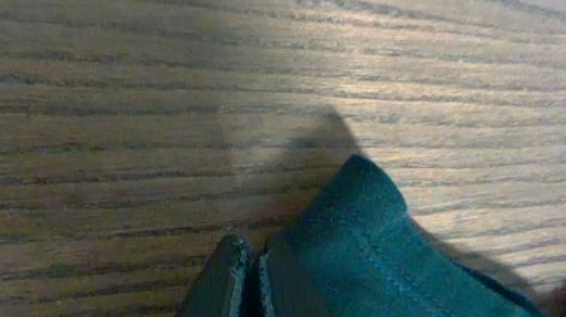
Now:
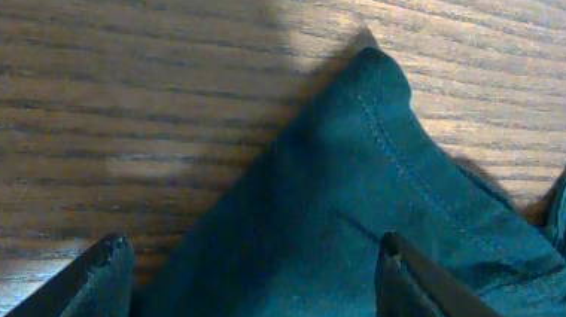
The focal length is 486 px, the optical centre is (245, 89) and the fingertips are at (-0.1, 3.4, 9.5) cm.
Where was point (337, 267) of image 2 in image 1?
out of view
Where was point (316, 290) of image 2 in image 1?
out of view
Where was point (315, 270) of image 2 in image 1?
out of view
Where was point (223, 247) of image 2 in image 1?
out of view
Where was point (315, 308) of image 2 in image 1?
out of view
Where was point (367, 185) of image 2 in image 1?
[360, 314]
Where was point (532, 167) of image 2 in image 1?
[551, 246]
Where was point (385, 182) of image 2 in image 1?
[382, 306]
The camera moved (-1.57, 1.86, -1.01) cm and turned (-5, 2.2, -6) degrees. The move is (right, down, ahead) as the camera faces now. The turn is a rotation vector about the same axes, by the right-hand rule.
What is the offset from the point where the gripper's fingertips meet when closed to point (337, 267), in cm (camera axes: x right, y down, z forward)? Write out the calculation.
Same point in image 1: out of view, so can't triangulate
Depth ≈ 11.9 cm
Right of the camera = (x - centre x) * depth / focal length = (337 - 245) * 11.9 / 486 = 2.3 cm
Down from the camera = (y - centre y) * depth / focal length = (267 - 89) * 11.9 / 486 = 4.4 cm
From the fingertips = (right, down, depth) - fingertips = (2.3, 4.4, 11.9) - (-0.1, 3.4, 9.5) = (2.4, 1.0, 2.4) cm
Between the fingers? no
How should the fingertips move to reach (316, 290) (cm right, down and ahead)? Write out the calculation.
Same point in image 1: out of view, so can't triangulate
Depth ≈ 11.5 cm
Right of the camera = (x - centre x) * depth / focal length = (316 - 245) * 11.5 / 486 = 1.7 cm
Down from the camera = (y - centre y) * depth / focal length = (290 - 89) * 11.5 / 486 = 4.8 cm
From the fingertips = (right, down, depth) - fingertips = (1.7, 4.8, 11.5) - (-0.1, 3.4, 9.5) = (1.8, 1.4, 2.0) cm
Between the fingers? no
